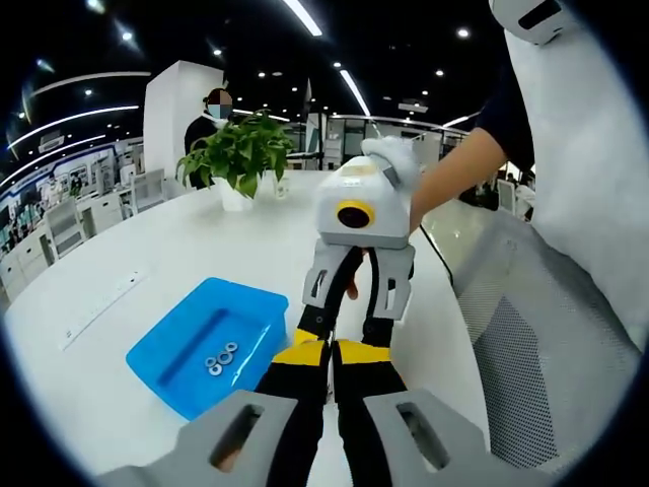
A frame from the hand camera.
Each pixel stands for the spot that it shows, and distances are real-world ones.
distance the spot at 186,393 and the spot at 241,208 I'd say 0.623 m.
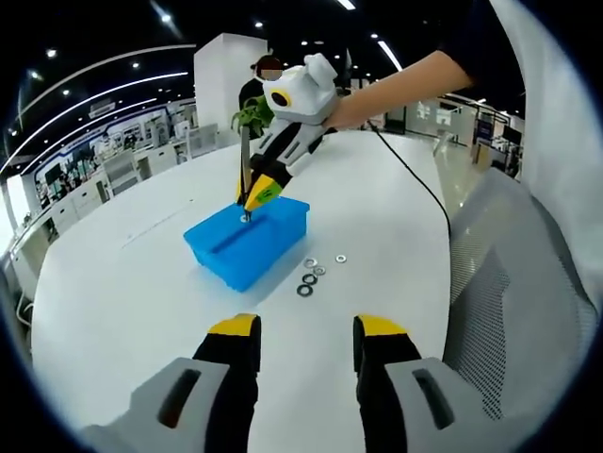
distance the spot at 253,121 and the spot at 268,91 I'd say 0.583 m.
